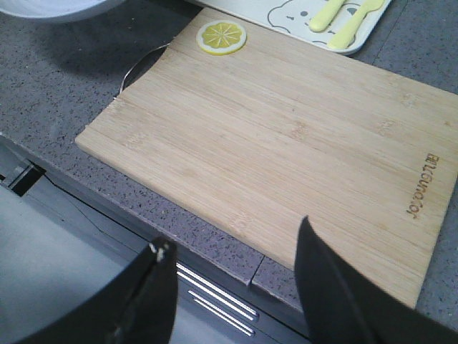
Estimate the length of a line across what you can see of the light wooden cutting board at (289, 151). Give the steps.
True span ≈ 32.7 cm
Endpoints: (122, 93), (447, 207)
Span in the image = √((447 − 122)² + (207 − 93)²) = 344 px
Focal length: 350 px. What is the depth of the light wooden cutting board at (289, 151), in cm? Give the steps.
Distance from the camera = focal length × true span ÷ span in the image = 350 × 32.7 ÷ 344 = 33.3 cm
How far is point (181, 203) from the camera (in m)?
0.317
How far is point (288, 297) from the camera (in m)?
0.282
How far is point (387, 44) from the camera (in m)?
0.426
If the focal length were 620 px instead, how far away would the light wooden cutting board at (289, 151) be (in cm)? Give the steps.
Distance from the camera = focal length × true span ÷ span in the image = 620 × 32.7 ÷ 344 = 58.9 cm
